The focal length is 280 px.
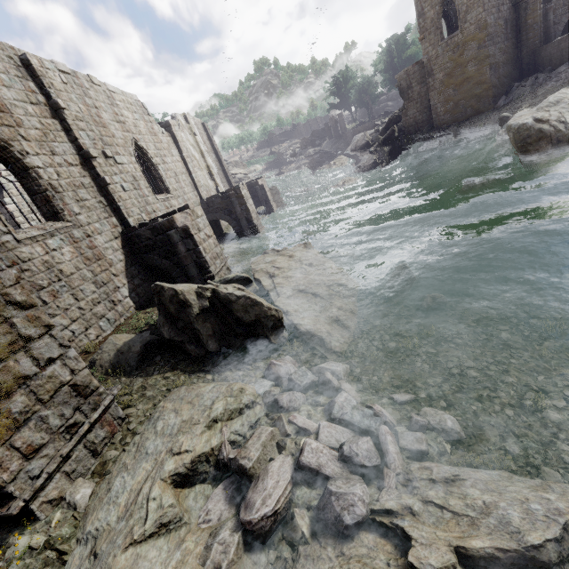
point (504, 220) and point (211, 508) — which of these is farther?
point (504, 220)

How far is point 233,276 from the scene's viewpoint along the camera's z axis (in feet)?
38.9

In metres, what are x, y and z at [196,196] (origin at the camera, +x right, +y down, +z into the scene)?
(-6.44, -6.44, 20.92)

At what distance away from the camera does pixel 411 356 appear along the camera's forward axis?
6883 millimetres

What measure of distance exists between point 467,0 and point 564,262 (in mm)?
27461

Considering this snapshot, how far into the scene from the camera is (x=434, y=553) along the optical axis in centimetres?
308

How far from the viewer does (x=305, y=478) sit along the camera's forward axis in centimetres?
448

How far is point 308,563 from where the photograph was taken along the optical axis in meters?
3.58

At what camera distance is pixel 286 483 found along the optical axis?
4344 mm

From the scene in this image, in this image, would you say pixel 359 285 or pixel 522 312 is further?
pixel 359 285

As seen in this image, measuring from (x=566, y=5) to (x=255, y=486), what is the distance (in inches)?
1579

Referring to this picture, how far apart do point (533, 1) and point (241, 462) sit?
3769 cm

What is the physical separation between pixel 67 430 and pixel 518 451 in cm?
764

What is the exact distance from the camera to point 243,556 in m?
3.83

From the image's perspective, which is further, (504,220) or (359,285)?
(504,220)

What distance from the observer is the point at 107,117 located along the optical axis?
44.5 ft

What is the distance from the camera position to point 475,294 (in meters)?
8.55

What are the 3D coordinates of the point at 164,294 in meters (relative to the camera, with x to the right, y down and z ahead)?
(-3.28, 0.28, 7.80)

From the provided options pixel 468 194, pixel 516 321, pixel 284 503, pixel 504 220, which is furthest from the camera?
pixel 468 194

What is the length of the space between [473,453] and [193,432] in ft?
16.0

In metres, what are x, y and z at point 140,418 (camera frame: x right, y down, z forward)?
(-3.22, 2.98, 6.34)

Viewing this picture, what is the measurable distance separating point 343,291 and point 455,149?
22.0 metres

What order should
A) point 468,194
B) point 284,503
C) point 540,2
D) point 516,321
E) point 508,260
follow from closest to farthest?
point 284,503 < point 516,321 < point 508,260 < point 468,194 < point 540,2
